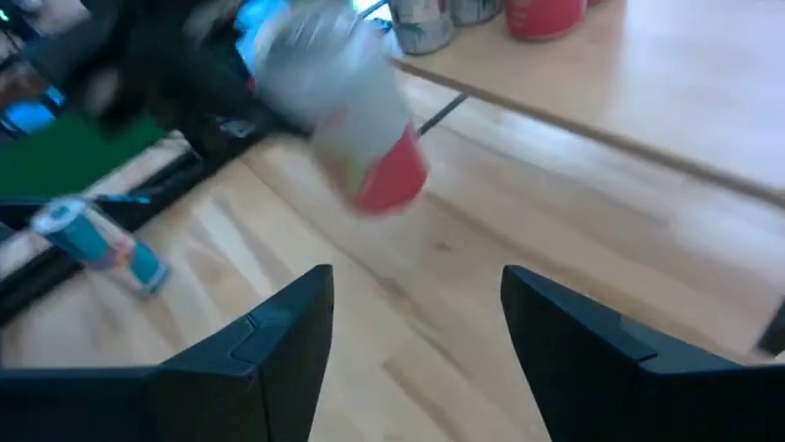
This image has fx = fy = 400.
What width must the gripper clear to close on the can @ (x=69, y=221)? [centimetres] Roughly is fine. around 5 cm
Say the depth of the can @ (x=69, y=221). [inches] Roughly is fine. around 15 in
